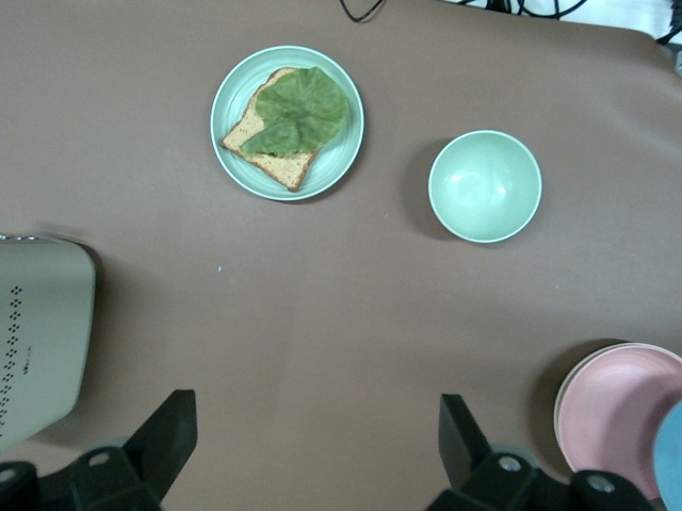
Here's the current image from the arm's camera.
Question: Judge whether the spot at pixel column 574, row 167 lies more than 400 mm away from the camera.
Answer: yes

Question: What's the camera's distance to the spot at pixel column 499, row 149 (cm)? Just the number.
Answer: 51.1

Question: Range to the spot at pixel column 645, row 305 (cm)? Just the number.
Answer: 54.0

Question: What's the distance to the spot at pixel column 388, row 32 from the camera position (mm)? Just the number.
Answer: 545

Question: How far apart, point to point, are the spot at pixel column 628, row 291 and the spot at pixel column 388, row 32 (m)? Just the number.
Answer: 0.467

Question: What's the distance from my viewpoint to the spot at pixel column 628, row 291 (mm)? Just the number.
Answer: 541

